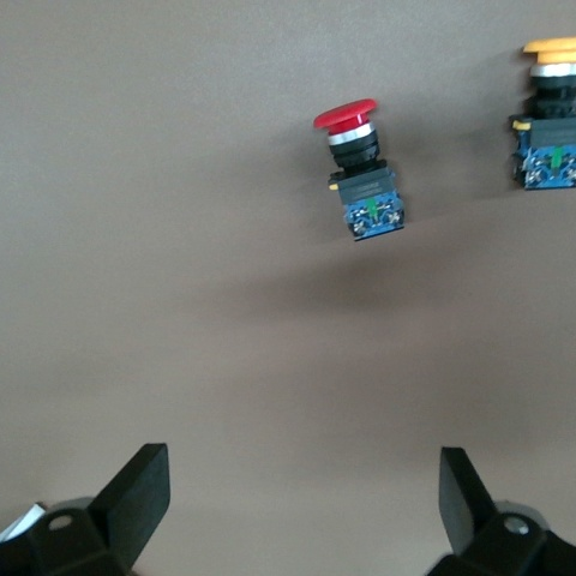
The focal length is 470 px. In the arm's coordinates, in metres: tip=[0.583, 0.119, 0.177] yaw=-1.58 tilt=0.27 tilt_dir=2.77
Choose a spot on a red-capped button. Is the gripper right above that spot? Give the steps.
Red-capped button: at (348, 117)
Where the gripper would land: (345, 283)
Gap right in the image ≈ 0.005 m
Gap up in the image ≈ 0.112 m
Image right, in the arm's axes = (cos(yaw), sin(yaw)) = (cos(-1.58), sin(-1.58)) = (-0.009, -1.000)
Image up, in the arm's axes = (-sin(yaw), cos(yaw)) = (1.000, -0.009)
Move = gap right * image right + gap up * image up = 0.005 * (-0.009, -1.000) + 0.112 * (1.000, -0.009) = (0.112, -0.006) m
New position = tip + move = (0.583, 0.119) + (0.112, -0.006) = (0.695, 0.113) m
Distance to move = sqrt(0.112^2 + (-0.006)^2) = 0.112 m
Lined up (within 0.02 m)? 0.112 >= 0.02, so no
